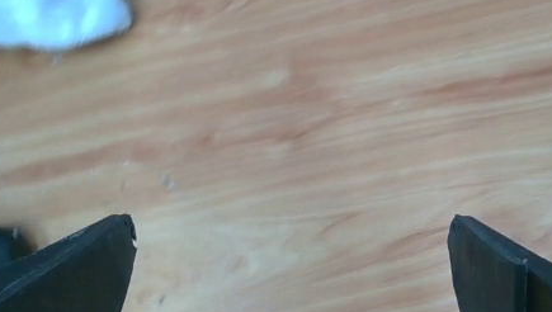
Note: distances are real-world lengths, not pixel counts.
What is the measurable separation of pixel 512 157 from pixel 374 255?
0.357 ft

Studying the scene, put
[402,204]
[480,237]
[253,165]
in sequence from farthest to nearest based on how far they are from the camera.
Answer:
[253,165] → [402,204] → [480,237]

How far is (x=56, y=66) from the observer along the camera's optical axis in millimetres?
436

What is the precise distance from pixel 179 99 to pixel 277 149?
8.4cm

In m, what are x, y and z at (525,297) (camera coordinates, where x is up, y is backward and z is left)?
(-0.026, -0.095, -0.045)

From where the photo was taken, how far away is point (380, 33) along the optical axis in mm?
379

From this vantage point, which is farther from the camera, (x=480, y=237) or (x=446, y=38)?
(x=446, y=38)

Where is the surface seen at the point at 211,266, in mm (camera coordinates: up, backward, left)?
(-76, -377, 43)

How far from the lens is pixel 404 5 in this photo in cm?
37.8

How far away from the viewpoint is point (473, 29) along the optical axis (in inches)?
14.31

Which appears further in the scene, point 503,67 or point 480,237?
point 503,67

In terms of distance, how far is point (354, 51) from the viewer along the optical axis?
0.381m

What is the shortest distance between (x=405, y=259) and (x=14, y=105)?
1.046 ft

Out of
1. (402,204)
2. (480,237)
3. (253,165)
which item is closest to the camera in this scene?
(480,237)

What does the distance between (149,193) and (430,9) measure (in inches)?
9.35

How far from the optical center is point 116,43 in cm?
42.7

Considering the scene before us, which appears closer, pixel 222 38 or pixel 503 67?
pixel 503 67

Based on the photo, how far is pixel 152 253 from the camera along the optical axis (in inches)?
15.30

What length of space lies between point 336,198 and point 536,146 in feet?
0.437

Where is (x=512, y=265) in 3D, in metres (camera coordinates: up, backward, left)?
(-0.021, -0.103, -0.046)

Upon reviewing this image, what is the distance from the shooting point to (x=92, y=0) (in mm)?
397

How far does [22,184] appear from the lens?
423 millimetres

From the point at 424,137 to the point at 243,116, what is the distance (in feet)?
0.418
